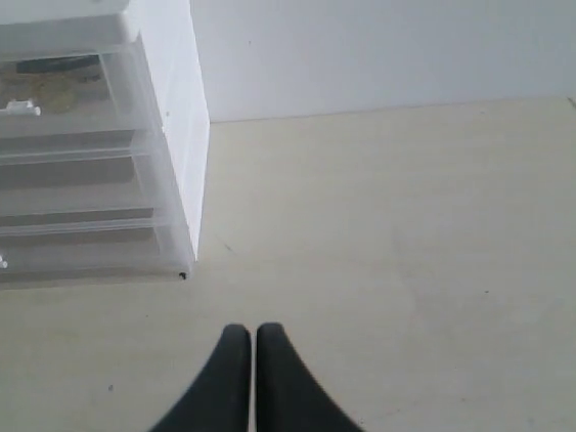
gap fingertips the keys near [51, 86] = 0.288 m.
